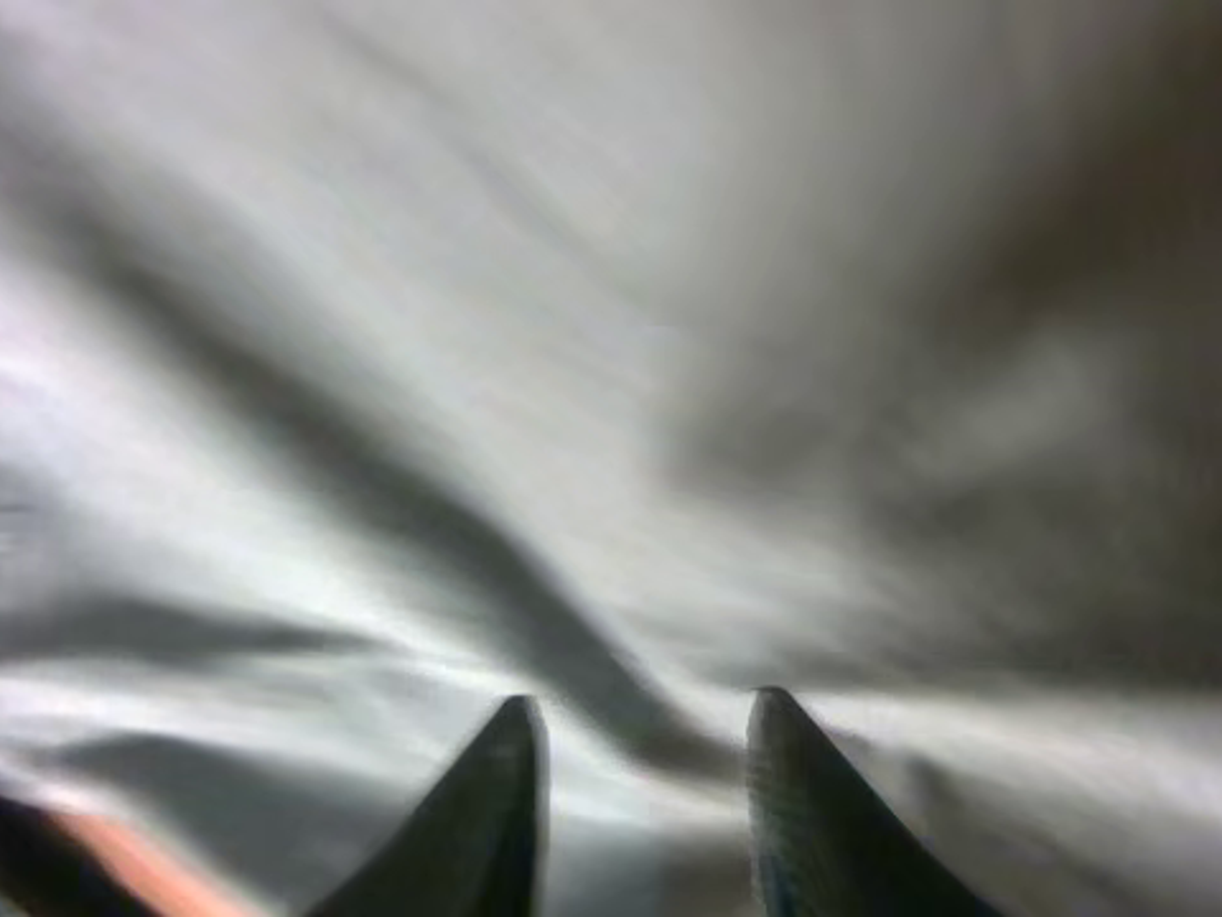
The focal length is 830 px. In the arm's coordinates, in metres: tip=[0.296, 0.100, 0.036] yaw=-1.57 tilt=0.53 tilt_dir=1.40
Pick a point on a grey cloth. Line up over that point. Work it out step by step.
Grey cloth: at (625, 357)
Spot straight below the gripper: (801, 573)
Gap right in the image ≈ -0.035 m
Gap up in the image ≈ 0.032 m
Image right, in the arm's axes = (cos(yaw), sin(yaw)) = (cos(-1.57), sin(-1.57)) = (0.001, -1.000)
Image up, in the arm's axes = (-sin(yaw), cos(yaw)) = (1.000, 0.001)
Move = gap right × image right + gap up × image up = -0.035 × (0.001, -1.000) + 0.032 × (1.000, 0.001) = (0.032, 0.035) m
Goal = tip + move = (0.296, 0.100) + (0.032, 0.035) = (0.328, 0.135) m
Distance to move = √(0.032² + 0.035²) = 0.047 m
Lined up before the move (within 0.02 m)? 0.047 ≥ 0.02, so no
